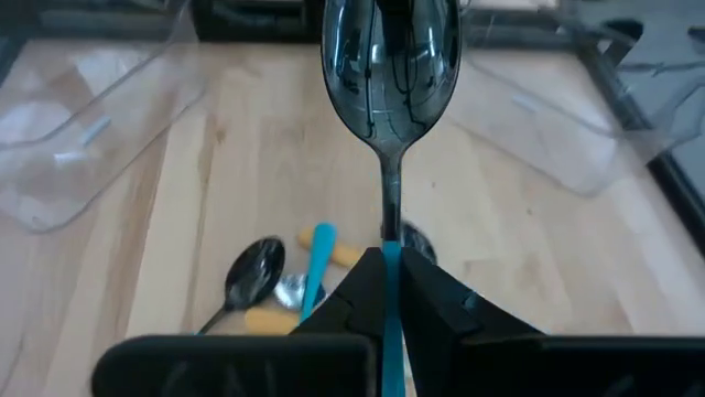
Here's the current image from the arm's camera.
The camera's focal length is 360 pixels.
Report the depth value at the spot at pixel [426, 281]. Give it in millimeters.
about 79 millimeters
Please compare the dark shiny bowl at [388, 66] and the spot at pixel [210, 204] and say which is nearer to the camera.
the dark shiny bowl at [388, 66]
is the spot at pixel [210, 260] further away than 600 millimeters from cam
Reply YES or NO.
NO
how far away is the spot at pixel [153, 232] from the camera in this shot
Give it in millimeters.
about 313 millimeters
